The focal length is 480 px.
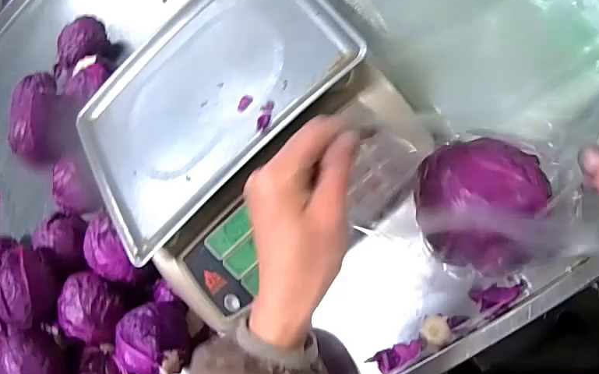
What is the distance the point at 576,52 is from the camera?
47.2 cm

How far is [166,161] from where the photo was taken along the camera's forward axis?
0.534 meters

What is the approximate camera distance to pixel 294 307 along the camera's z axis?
0.267 metres

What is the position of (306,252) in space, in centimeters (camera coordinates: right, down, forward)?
(0.3, 3.6, 26.3)

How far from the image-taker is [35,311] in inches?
21.88

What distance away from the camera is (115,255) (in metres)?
0.571

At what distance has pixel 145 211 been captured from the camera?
0.521 metres

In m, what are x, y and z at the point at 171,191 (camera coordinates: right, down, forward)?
(-0.143, 0.004, 0.514)

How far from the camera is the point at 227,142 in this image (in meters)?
0.505

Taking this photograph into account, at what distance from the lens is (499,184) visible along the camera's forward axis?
0.316 m

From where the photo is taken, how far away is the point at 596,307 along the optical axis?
39.15 inches
